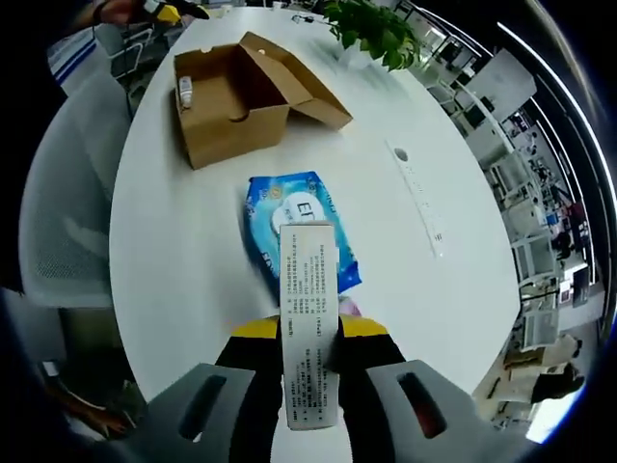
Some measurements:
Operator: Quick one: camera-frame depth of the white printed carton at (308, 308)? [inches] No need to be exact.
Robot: 4 inches.
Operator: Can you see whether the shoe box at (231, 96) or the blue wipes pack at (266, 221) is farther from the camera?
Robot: The shoe box.
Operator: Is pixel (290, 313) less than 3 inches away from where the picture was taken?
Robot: No.
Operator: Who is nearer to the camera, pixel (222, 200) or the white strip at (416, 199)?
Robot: Pixel (222, 200).
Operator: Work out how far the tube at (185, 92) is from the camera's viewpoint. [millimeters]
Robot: 288 millimeters.
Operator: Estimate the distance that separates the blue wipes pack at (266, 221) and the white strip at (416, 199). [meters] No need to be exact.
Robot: 0.33 meters.
